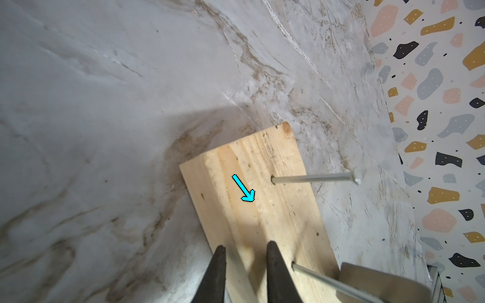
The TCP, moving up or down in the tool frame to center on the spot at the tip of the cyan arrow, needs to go 24 mm up.
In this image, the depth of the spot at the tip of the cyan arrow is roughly 98 mm.
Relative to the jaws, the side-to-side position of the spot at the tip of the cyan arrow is 7 mm to the right.
